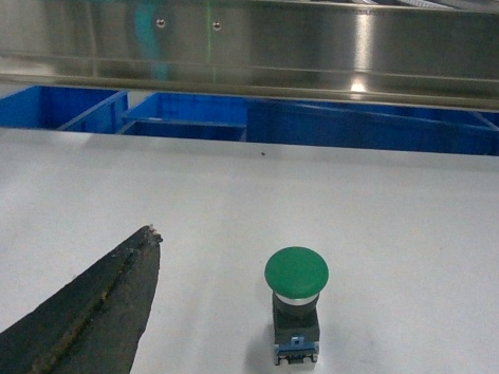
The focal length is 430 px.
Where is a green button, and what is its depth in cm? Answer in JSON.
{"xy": [296, 273], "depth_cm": 24.7}
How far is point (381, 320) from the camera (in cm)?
31.1
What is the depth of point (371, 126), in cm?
77.3
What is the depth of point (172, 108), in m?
1.479
